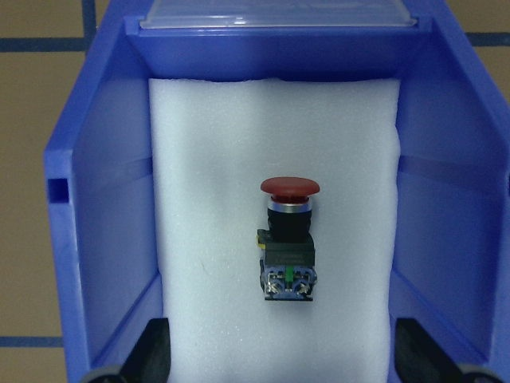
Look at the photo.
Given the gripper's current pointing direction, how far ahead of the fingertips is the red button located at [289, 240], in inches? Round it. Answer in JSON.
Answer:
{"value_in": 3}
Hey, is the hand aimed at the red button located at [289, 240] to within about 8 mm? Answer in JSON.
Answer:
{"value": false}
